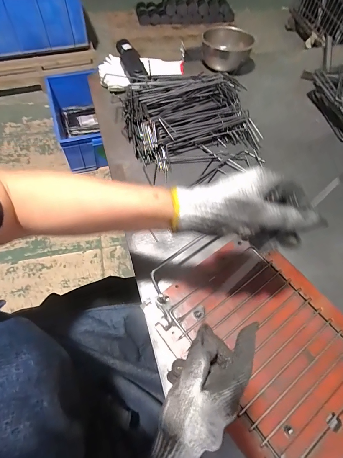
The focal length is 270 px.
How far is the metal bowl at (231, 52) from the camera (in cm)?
75.4
